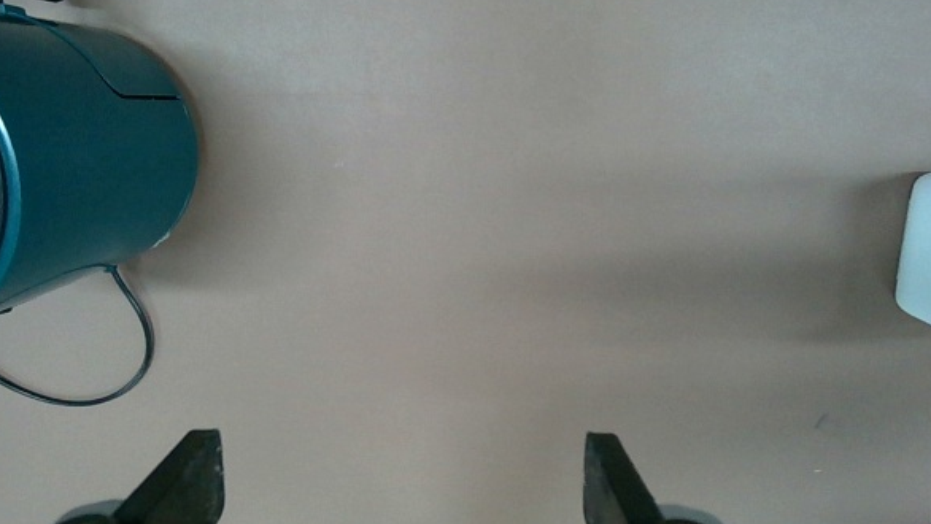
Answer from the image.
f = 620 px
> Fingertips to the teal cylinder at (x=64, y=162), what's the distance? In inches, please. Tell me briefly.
About 13.9in straight-line.
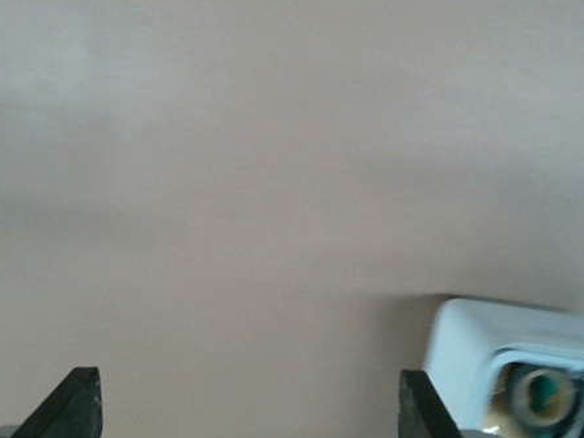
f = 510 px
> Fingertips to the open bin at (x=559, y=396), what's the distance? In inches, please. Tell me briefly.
About 11.6in straight-line.
